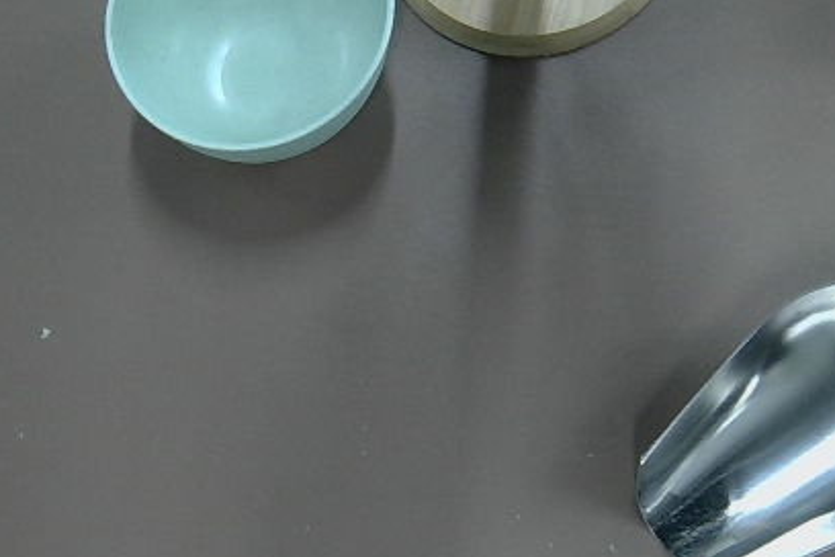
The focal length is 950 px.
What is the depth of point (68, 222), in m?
0.488
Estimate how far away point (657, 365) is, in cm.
44.0
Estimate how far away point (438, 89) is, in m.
0.476
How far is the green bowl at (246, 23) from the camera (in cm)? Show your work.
Physical span ≈ 13.0 cm
Edges: (107, 38), (387, 38)
Span in the image = 387 - 107 = 280 px
Distance from the camera = focal length · physical span / span in the image = 950 · 13.0 / 280 = 44.1 cm
